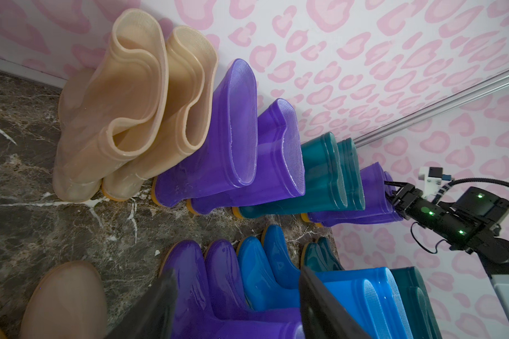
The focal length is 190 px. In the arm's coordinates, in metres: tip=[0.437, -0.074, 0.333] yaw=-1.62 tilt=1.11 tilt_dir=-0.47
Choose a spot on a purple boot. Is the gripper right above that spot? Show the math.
Purple boot: at (196, 324)
Spot straight below the gripper: (114, 276)
Offset right in the image ≈ 0.112 m
Offset up in the image ≈ -0.061 m
Image right, in the arm's axes = (cos(yaw), sin(yaw)) = (cos(-1.62), sin(-1.62)) = (-0.049, -0.999)
Image up, in the arm's axes = (-sin(yaw), cos(yaw)) = (0.999, -0.049)
Move = offset right * image right + offset up * image up = 0.112 * (-0.049, -0.999) + (-0.061) * (0.999, -0.049) = (-0.066, -0.109) m
Target = tip + move = (0.437, -0.074) + (-0.066, -0.109) = (0.371, -0.183) m
Length of the move = sqrt((-0.066)^2 + (-0.109)^2) = 0.127 m
Lined up (within 0.02 m)? 0.127 >= 0.02, so no
